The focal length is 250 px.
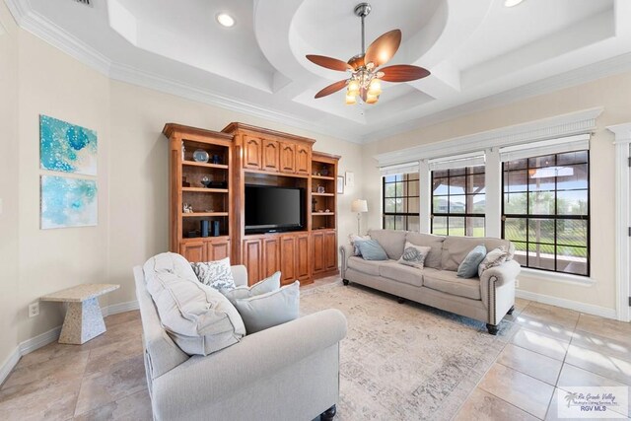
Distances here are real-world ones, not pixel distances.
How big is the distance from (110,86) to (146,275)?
8.55 feet

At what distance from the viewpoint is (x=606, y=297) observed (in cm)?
297

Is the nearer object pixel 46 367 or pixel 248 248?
pixel 46 367

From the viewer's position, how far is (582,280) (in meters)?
3.13

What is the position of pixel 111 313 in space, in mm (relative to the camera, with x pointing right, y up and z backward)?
(-2459, -1238, -3051)

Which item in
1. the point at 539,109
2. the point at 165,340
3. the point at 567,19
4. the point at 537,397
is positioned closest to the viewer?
the point at 165,340

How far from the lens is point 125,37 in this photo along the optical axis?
254 cm

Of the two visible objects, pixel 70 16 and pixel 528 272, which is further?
pixel 528 272

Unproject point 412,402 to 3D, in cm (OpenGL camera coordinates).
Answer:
(66, -131, -172)

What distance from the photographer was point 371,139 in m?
5.71

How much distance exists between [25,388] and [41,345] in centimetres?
70

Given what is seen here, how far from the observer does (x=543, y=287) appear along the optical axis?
3402 mm

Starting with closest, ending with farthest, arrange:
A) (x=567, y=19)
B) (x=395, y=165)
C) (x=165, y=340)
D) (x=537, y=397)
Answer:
(x=165, y=340)
(x=537, y=397)
(x=567, y=19)
(x=395, y=165)

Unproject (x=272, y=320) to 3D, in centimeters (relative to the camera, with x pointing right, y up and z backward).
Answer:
(-24, -61, -140)

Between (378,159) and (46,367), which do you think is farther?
(378,159)

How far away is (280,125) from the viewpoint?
181 inches

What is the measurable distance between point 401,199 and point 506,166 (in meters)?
1.88

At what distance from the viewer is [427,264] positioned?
3654 mm

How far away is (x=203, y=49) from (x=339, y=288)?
383 cm

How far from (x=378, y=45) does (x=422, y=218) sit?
3.49 m

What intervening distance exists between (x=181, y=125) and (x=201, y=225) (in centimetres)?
130

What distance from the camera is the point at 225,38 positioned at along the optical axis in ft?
9.89

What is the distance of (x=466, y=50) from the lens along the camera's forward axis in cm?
311
